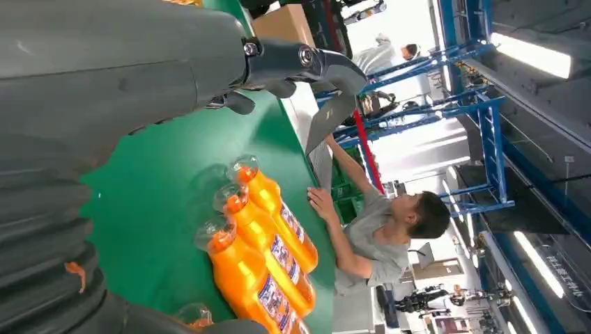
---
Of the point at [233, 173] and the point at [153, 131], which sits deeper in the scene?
point at [233, 173]
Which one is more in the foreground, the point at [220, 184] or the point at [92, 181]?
point at [92, 181]
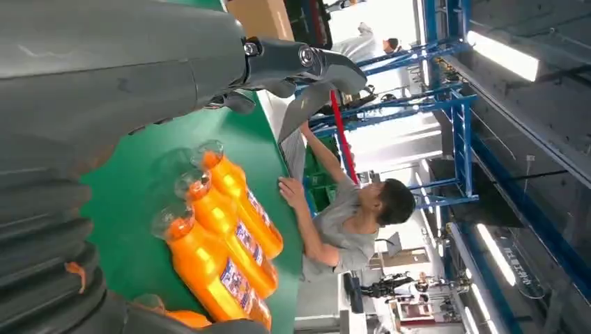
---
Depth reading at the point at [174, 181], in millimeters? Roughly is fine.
466
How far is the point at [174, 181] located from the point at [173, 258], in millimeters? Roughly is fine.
121
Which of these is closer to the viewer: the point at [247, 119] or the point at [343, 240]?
point at [247, 119]
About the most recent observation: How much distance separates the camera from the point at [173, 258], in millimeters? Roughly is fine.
406
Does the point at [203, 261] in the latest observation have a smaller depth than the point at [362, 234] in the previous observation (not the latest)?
yes
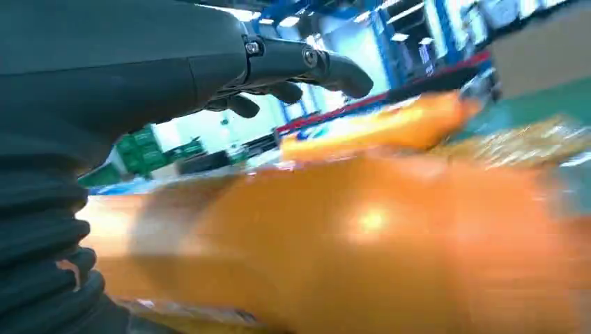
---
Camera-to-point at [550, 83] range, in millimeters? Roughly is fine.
569
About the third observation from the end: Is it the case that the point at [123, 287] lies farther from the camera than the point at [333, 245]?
no
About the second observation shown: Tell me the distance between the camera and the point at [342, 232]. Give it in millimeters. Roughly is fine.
1201
